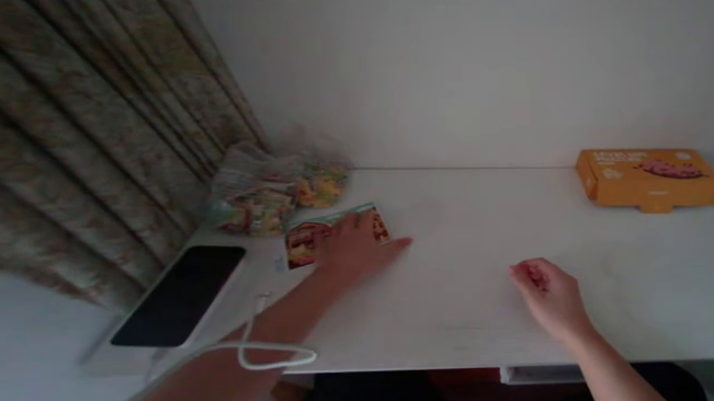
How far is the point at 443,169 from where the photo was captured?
75.2 cm

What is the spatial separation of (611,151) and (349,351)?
2.005ft

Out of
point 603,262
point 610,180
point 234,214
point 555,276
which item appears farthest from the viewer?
point 234,214

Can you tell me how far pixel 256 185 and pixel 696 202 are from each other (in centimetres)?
75.0

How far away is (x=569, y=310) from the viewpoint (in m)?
0.348

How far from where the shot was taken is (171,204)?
2.080 ft

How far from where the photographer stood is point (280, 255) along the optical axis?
60.3cm

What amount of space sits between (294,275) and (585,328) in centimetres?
40.6

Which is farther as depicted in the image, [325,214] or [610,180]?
[325,214]

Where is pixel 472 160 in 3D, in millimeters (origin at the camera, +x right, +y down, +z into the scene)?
(257, -123, 742)

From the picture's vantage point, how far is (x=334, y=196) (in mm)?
668

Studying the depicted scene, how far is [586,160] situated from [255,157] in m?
0.577

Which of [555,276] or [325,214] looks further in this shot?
[325,214]

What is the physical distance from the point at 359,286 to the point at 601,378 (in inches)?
12.09

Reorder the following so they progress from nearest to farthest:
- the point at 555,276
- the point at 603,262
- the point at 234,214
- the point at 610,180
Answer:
the point at 555,276, the point at 603,262, the point at 610,180, the point at 234,214

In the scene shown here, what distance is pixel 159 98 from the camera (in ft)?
1.824

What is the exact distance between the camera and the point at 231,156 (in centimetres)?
61.6

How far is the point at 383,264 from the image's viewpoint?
49.2 centimetres

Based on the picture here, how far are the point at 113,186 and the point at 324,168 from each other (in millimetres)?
299

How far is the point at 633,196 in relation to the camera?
480 mm

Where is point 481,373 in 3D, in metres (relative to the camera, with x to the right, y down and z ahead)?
(0.351, 0.664, 0.953)

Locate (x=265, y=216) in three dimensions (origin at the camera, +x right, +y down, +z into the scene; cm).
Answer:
(-13.3, 3.1, 62.8)

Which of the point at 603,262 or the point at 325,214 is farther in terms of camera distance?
the point at 325,214
